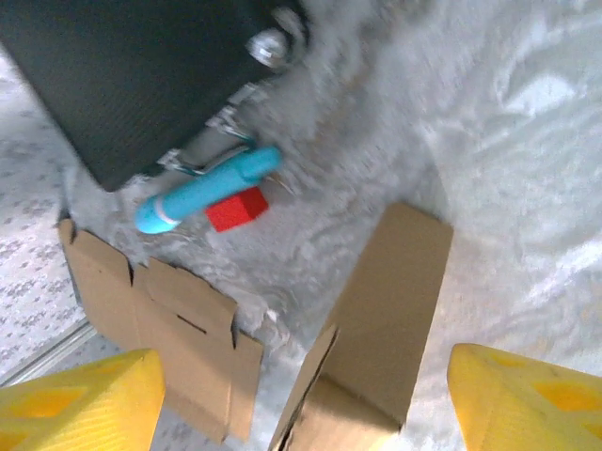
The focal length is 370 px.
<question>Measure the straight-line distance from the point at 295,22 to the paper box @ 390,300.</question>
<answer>184 mm</answer>
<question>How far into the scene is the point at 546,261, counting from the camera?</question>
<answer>257 mm</answer>
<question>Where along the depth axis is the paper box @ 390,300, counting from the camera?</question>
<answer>204 mm</answer>
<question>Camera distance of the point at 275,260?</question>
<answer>412 mm</answer>
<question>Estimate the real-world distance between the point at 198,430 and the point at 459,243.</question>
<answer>725 mm</answer>
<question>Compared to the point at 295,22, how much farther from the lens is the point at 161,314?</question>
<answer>375 mm</answer>
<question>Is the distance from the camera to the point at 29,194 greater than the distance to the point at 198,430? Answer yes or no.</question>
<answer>no</answer>
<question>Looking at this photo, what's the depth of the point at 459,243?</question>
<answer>285 mm</answer>
